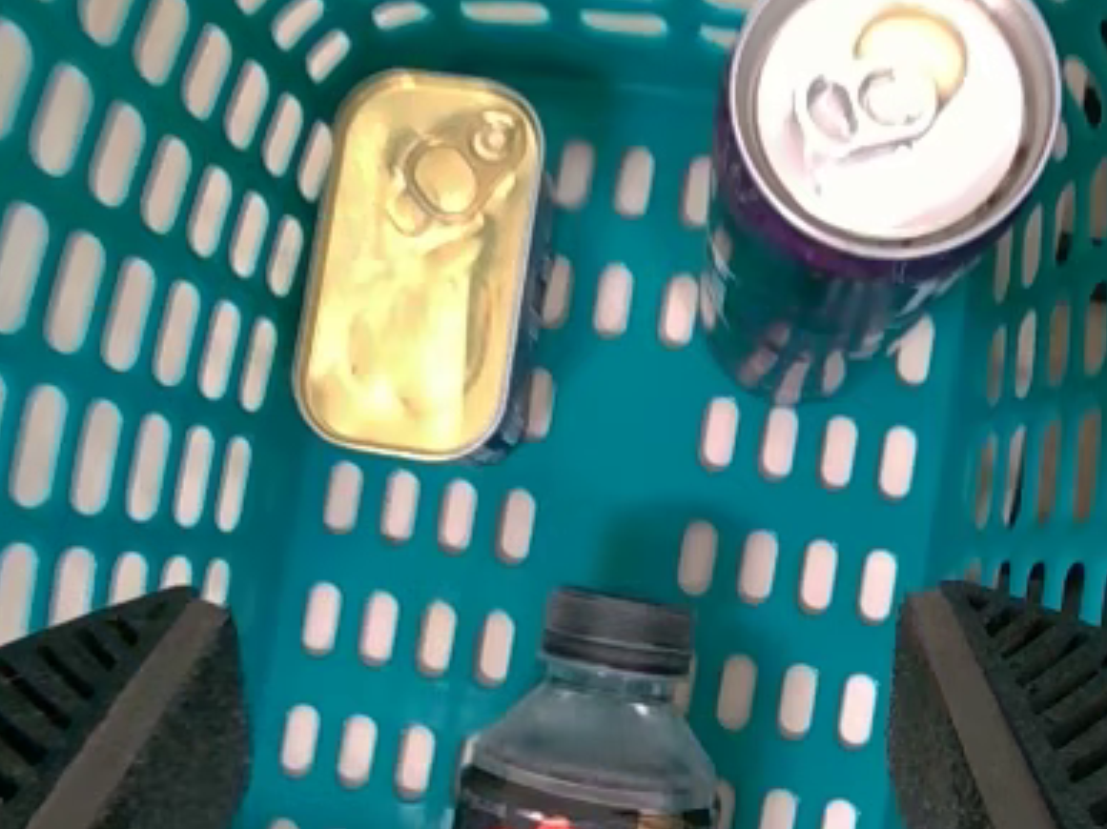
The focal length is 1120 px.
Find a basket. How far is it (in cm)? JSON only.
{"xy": [44, 78], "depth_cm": 22.1}
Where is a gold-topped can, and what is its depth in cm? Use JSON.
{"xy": [430, 250], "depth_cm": 29.1}
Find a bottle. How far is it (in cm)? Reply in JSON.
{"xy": [582, 821], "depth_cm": 26.4}
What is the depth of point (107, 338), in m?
0.251
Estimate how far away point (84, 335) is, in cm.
24.4
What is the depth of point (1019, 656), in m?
0.106
